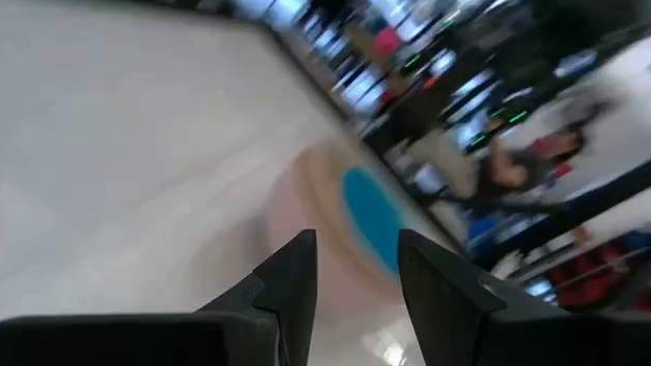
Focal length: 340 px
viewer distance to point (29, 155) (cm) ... 22.6
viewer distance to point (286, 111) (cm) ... 56.3
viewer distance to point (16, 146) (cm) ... 22.3
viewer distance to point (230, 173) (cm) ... 36.6
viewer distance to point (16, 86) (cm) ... 24.8
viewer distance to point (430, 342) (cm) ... 8.0
